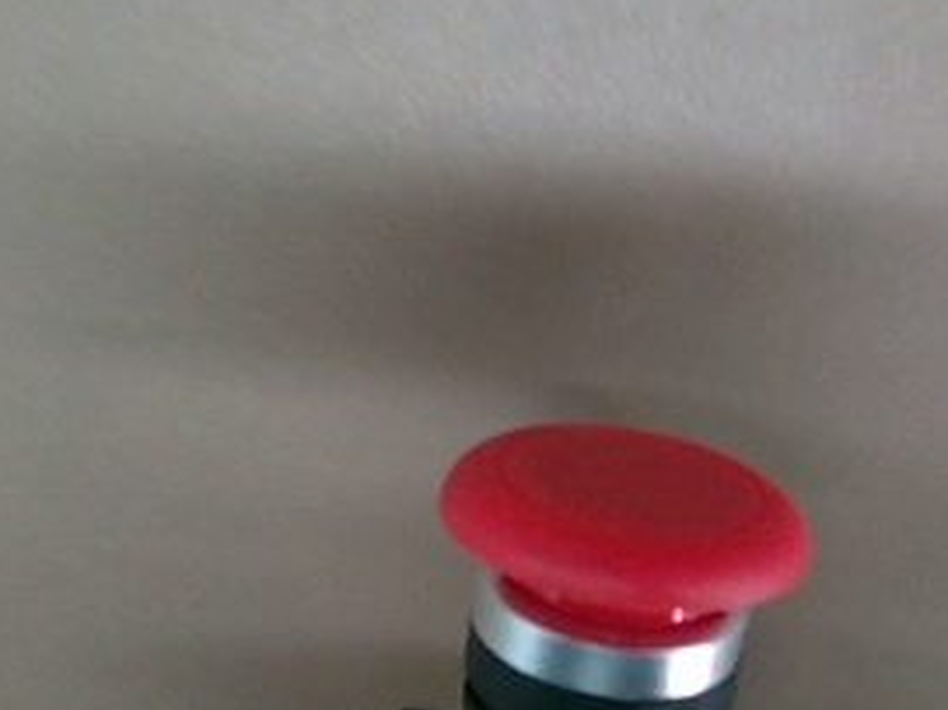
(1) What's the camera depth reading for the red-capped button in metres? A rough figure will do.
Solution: 0.14 meters.
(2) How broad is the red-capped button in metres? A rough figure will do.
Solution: 0.04 meters.
